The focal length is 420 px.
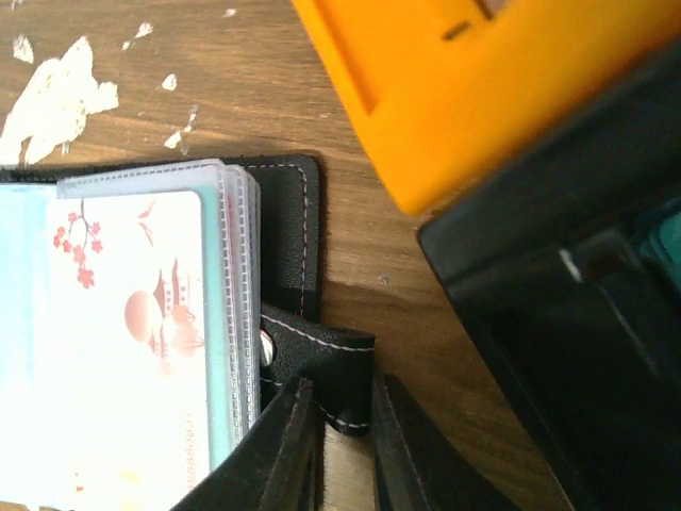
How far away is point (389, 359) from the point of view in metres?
0.097

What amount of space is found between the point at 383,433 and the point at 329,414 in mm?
20

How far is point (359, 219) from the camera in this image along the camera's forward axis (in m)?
0.098

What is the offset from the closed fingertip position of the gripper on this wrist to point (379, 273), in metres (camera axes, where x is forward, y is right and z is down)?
(0.001, 0.008, -0.029)

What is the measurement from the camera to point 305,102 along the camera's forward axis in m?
0.102

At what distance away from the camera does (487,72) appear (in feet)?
0.137

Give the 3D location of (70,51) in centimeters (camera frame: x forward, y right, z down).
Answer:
(12.4, -8.2, -6.2)

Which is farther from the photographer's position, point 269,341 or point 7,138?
point 7,138

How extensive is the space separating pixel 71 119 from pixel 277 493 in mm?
124

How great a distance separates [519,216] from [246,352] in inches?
2.81

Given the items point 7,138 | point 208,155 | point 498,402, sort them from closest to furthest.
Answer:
point 498,402, point 208,155, point 7,138

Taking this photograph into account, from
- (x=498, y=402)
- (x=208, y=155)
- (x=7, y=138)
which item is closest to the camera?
(x=498, y=402)

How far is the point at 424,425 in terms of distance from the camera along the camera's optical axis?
6.9cm

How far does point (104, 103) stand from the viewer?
0.396 feet

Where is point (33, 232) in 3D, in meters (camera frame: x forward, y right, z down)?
(0.122, -0.092, -0.007)

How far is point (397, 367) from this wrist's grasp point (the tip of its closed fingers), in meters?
0.014

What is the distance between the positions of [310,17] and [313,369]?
69 mm

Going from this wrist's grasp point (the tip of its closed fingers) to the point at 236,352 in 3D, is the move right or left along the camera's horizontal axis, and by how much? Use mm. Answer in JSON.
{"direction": "left", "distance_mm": 25}

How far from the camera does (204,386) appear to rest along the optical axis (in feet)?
0.311

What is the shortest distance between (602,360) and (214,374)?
7.7cm

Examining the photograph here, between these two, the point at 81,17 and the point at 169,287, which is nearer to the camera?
the point at 169,287

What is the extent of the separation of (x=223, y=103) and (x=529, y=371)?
3.75 inches

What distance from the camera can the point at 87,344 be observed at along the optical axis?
106mm

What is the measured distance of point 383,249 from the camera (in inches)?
3.80

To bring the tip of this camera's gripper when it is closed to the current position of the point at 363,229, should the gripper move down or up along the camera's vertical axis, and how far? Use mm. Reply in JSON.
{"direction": "up", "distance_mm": 39}

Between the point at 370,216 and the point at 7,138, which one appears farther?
the point at 7,138

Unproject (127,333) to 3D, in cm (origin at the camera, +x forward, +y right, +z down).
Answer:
(10.1, -5.2, 1.9)
